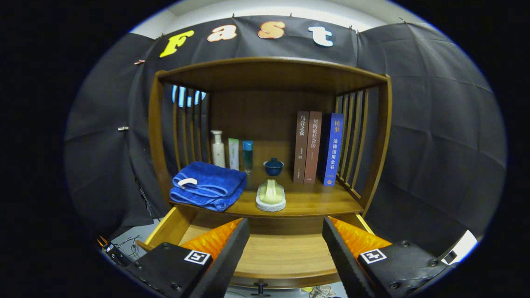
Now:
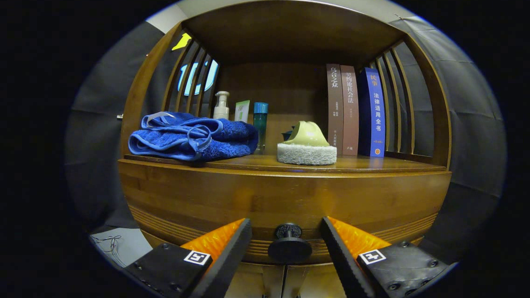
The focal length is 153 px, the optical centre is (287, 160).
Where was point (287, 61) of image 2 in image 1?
[269, 90]
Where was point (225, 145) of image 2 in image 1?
[230, 199]
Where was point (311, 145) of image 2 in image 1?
[270, 204]
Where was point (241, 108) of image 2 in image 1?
[233, 144]
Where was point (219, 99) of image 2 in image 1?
[215, 137]
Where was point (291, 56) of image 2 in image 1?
[272, 88]
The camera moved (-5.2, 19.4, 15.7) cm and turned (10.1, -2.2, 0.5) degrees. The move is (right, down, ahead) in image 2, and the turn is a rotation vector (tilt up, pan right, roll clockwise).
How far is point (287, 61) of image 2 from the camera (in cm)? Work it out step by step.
Same point in image 1: (269, 90)
Lens distortion: too large to triangulate
Depth by eye ≈ 44.5 cm
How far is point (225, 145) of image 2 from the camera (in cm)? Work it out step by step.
Same point in image 1: (230, 199)
Lens distortion: too large to triangulate
Depth by eye ≈ 17.5 cm
